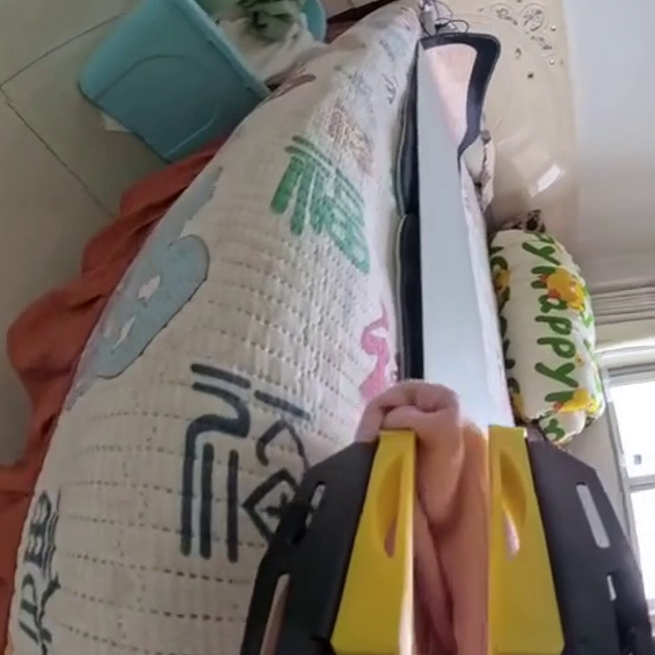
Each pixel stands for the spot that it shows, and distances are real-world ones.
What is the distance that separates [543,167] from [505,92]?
570 mm

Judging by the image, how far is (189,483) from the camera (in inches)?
6.20

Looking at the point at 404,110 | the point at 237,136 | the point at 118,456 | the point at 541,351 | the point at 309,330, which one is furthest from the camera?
the point at 541,351

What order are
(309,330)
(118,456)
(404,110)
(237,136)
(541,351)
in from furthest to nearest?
(541,351) > (404,110) > (237,136) > (309,330) > (118,456)

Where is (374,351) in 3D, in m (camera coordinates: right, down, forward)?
(0.036, 0.018, 0.293)

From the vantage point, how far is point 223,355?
0.650 ft

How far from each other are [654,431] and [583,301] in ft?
3.567

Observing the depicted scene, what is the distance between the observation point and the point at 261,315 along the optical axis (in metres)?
0.222

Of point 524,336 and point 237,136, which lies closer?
point 237,136

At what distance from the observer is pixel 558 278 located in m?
1.757

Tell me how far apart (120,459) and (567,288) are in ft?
6.842

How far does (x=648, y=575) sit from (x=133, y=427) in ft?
8.401

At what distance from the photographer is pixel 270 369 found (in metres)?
0.208

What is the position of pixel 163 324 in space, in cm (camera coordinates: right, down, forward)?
(-9.2, -0.5, 21.2)

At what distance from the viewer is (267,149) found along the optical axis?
32.2cm

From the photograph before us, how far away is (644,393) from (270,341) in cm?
279.9

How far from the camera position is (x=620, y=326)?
1.992 meters

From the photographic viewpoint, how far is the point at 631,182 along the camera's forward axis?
196.6 cm

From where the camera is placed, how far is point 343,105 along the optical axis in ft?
1.409

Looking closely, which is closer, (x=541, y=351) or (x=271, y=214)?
(x=271, y=214)

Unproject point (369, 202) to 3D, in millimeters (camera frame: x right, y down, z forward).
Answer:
(37, -127, 386)

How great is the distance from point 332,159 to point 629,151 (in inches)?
100.99

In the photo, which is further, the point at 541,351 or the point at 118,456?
the point at 541,351
